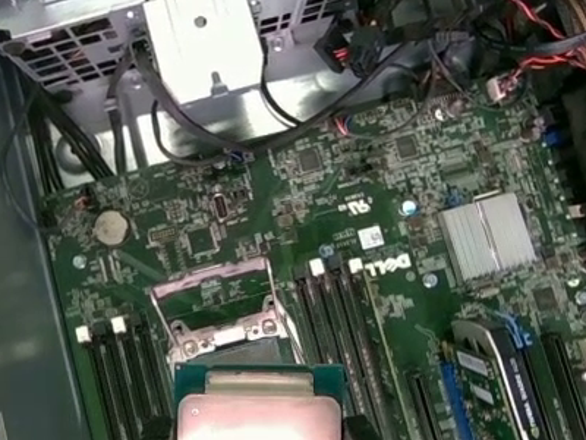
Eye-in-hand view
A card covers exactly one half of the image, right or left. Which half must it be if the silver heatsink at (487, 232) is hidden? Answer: Right
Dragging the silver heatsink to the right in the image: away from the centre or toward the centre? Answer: Away from the centre
